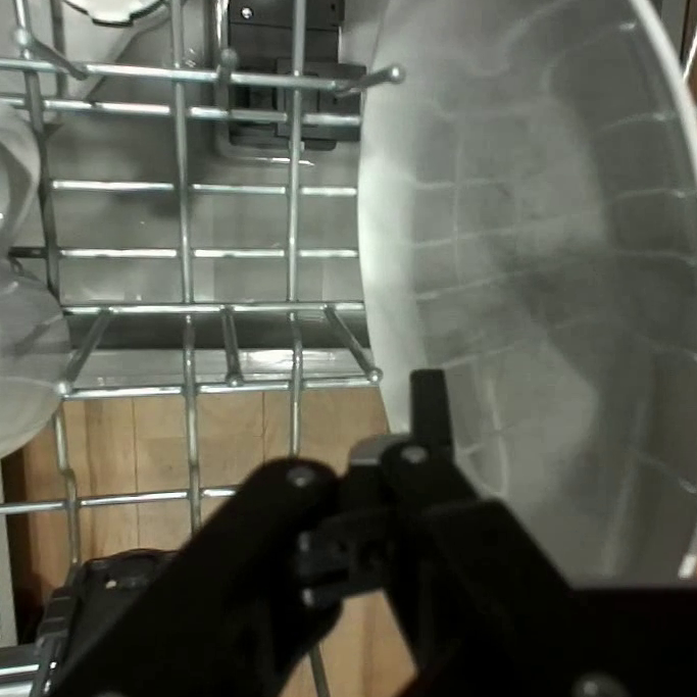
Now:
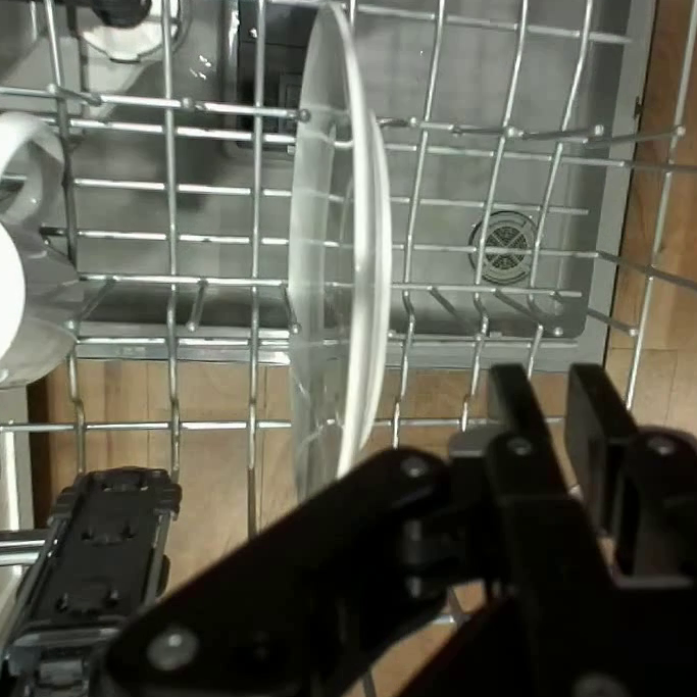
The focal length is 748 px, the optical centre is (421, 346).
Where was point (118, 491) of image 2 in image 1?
[127, 586]
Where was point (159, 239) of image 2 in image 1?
[168, 256]
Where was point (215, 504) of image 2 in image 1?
hidden
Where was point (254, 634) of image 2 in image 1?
on the gripper
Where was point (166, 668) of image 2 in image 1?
on the gripper
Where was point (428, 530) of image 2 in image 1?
on the gripper
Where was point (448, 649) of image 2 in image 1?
on the gripper
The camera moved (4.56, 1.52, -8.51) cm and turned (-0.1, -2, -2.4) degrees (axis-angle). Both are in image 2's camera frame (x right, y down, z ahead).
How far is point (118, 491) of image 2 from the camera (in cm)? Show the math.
Match in image 1: (127, 586)
Lens distortion: small
With the camera's turn undone = (127, 586) rotated by (0.1, 2, 2.4) degrees = (147, 570)
Parallax in y = 570 - 491 = 79 px
Pixels from centre = 570 - 346 = 224 px
Depth = (focal length * move down - pixels from centre * move ahead) / parallax = (748 * 1.52 - 224 * (-8.51)) / 79 = (1136.96 - (-1906.24)) / 79 = 3043.2 / 79 = 38.5 cm
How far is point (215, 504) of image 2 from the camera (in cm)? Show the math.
Match in image 1: hidden, so can't triangulate
Depth: about 107.3 cm
